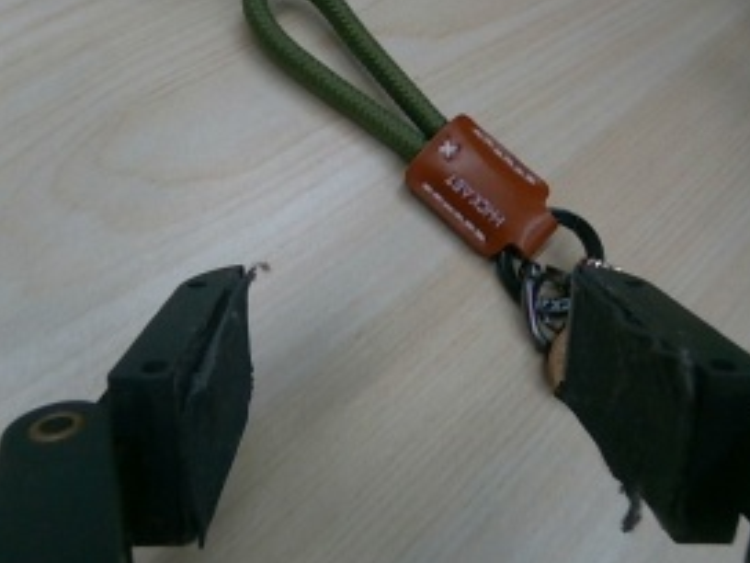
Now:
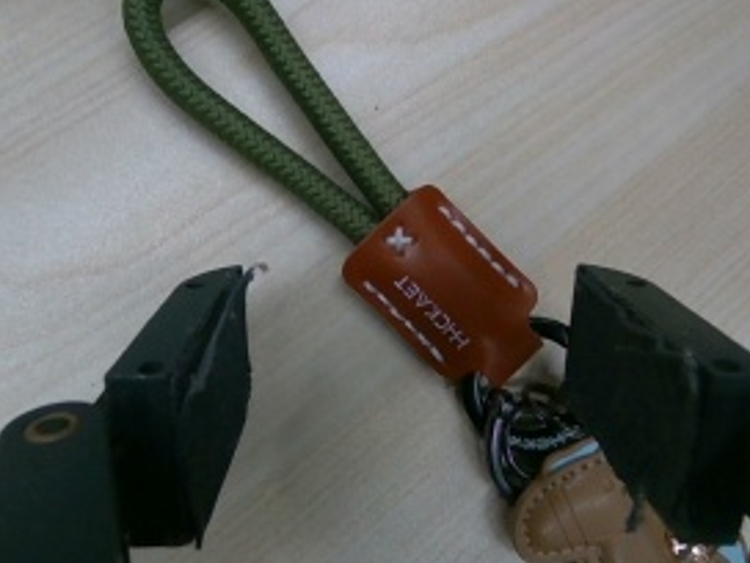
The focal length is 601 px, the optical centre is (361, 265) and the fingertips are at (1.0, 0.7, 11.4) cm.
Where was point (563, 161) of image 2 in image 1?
[552, 117]
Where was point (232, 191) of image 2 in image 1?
[318, 126]
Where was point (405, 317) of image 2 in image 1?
[454, 209]
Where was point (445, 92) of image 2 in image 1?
[463, 68]
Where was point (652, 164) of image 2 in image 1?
[614, 123]
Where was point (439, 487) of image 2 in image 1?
[484, 349]
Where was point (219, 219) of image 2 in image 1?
[310, 144]
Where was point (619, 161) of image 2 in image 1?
[591, 120]
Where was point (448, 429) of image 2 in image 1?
[489, 301]
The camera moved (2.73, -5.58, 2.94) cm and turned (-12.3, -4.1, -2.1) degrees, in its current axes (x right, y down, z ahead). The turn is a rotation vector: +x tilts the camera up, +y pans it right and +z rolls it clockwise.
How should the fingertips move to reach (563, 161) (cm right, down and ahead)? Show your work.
In image 1: (552, 117)
Lens distortion: small
Corrected for the turn = (552, 117) rotated by (12.3, 4.1, 2.1) degrees = (627, -27)
Shift in y = -27 - 161 = -188 px
Pixels from centre = -27 - 265 = -292 px
Depth = (focal length * move down - pixels from centre * move ahead) / shift = (601 * (-5.58) - (-292) * 2.94) / (-188) = (-3353.58 - (-858.48)) / (-188) = -2495.1 / (-188) = 13.3 cm
Right of the camera = (x - centre x) * depth / focal length = (563 - 361) * 13.3 / 601 = 4.5 cm
Down from the camera = (y - centre y) * depth / focal length = (161 - 265) * 13.3 / 601 = -2.3 cm
From the fingertips = (right, down, depth) - fingertips = (4.5, -2.3, 13.3) - (1.0, 0.7, 11.4) = (3.5, -3.0, 1.9) cm
Between the fingers? no
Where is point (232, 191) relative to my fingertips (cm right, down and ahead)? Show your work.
In image 1: (318, 126)
Lens distortion: small
Corrected for the turn = (318, 126) rotated by (12.3, 4.1, 2.1) degrees = (368, -20)
Shift in y = -20 - 191 = -211 px
Pixels from centre = -20 - 265 = -285 px
Depth = (focal length * move down - pixels from centre * move ahead) / shift = (601 * (-5.58) - (-285) * 2.94) / (-211) = (-3353.58 - (-837.9)) / (-211) = -2515.68 / (-211) = 11.9 cm
Right of the camera = (x - centre x) * depth / focal length = (232 - 361) * 11.9 / 601 = -2.6 cm
Down from the camera = (y - centre y) * depth / focal length = (191 - 265) * 11.9 / 601 = -1.5 cm
From the fingertips = (right, down, depth) - fingertips = (-2.6, -1.5, 11.9) - (1.0, 0.7, 11.4) = (-3.6, -2.2, 0.5) cm
Between the fingers? no
